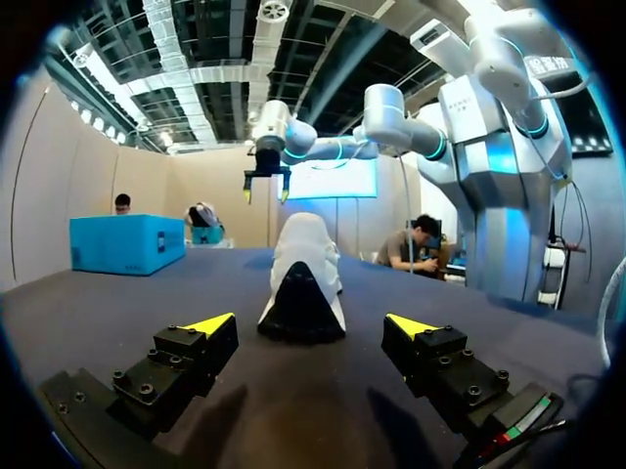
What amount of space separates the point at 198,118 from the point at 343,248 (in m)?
5.166

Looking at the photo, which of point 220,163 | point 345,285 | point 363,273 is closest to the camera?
point 345,285

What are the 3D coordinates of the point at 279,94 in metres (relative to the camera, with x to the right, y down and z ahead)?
(-0.848, -3.809, 4.419)

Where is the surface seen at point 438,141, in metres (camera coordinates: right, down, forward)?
(0.426, -0.329, 0.541)

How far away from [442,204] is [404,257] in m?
1.785

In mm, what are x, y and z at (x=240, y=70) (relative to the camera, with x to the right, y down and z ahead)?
(-1508, -3560, 3091)

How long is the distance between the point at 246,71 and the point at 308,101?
204.3cm

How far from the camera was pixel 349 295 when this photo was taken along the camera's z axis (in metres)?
0.338

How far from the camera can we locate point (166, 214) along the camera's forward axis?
2219 millimetres

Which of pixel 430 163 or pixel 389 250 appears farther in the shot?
pixel 389 250

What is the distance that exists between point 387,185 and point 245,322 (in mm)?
2656

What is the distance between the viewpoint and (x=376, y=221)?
2370 mm

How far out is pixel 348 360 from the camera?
0.155 m

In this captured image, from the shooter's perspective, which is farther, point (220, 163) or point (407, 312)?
point (220, 163)

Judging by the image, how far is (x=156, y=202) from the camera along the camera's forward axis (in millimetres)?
2099

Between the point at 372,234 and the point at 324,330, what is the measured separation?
2272 mm

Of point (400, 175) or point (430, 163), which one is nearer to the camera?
point (430, 163)

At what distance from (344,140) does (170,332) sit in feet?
2.965

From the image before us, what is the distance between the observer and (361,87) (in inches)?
154.65

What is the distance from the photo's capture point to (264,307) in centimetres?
27.7

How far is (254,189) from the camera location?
2368mm

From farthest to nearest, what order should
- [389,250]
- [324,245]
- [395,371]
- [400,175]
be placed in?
[400,175] → [389,250] → [324,245] → [395,371]

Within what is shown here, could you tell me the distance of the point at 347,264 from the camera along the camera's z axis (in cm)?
65.5
